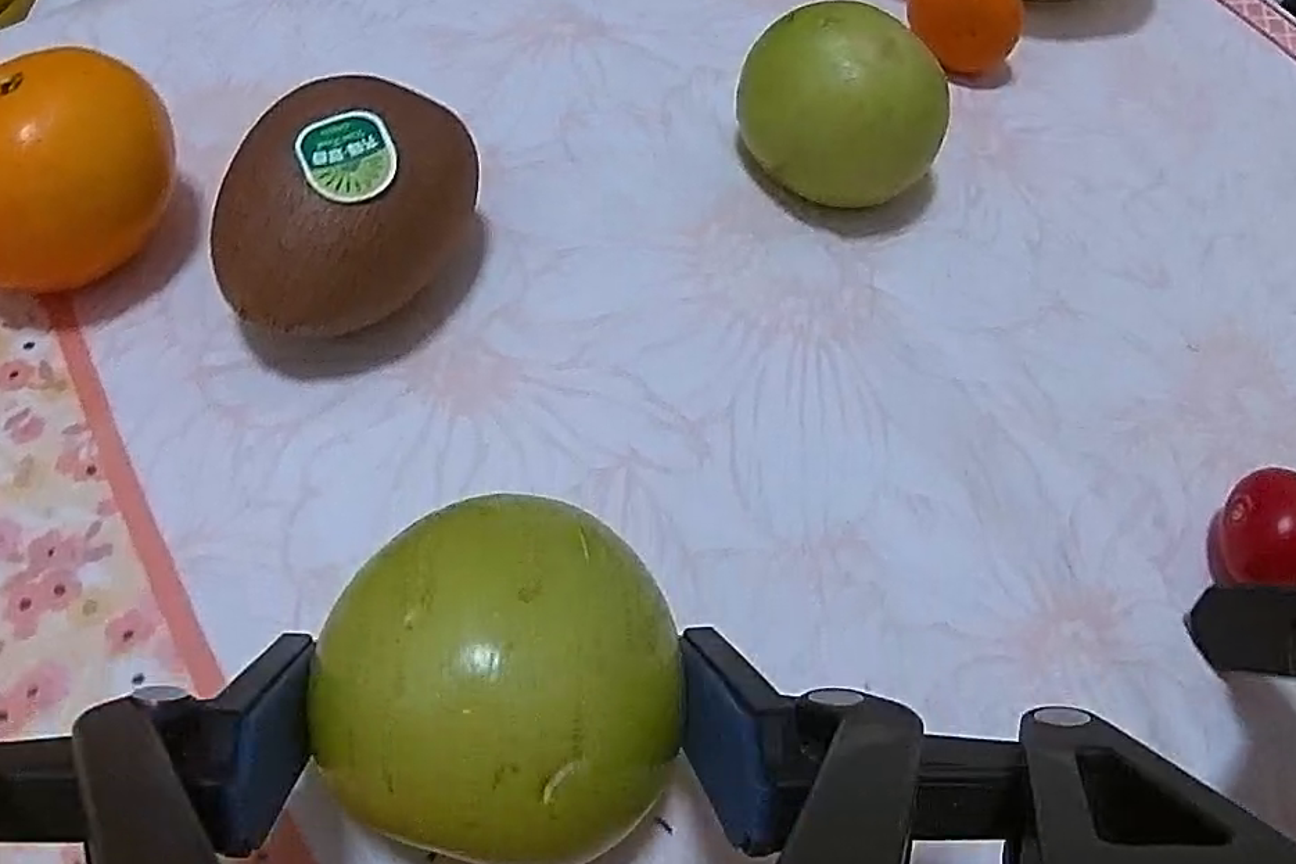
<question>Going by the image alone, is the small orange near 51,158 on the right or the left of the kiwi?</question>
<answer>left</answer>
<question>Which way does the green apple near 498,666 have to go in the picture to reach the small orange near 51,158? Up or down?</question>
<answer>up</answer>
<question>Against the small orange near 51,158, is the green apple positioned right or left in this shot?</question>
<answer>right</answer>
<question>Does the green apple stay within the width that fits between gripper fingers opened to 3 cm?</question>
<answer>no</answer>
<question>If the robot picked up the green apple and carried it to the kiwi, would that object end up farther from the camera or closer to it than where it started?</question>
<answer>farther</answer>
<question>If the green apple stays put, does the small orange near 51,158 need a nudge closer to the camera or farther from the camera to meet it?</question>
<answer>closer</answer>
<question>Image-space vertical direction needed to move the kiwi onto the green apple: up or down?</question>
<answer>down</answer>
